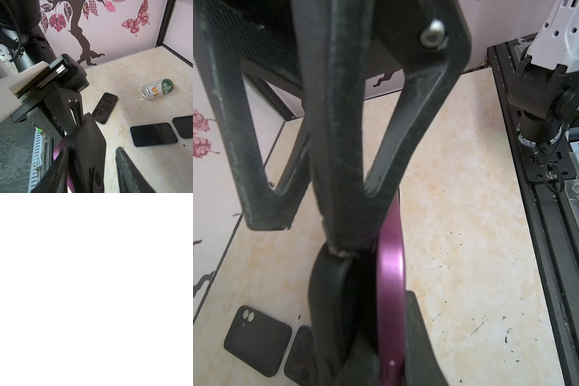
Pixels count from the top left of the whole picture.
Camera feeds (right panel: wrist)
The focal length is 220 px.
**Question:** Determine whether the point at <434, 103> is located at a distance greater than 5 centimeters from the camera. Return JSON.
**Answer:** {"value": true}

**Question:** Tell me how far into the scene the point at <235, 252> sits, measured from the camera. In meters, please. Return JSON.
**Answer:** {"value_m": 0.571}

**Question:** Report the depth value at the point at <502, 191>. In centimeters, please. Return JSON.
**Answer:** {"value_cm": 38.9}

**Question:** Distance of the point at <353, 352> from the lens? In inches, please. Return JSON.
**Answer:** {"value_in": 2.5}

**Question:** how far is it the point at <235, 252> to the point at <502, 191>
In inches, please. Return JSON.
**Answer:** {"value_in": 25.5}

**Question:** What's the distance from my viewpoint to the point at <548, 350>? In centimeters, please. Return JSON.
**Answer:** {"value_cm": 27.9}

